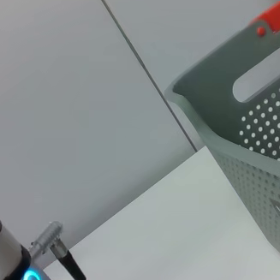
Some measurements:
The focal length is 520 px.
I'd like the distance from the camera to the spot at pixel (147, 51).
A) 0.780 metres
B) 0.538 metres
A) 0.780 metres

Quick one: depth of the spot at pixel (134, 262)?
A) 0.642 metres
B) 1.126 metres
A) 0.642 metres

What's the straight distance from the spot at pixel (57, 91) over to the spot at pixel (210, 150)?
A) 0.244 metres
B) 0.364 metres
B) 0.364 metres

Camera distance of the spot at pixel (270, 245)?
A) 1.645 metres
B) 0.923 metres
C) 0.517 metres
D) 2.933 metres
C) 0.517 metres

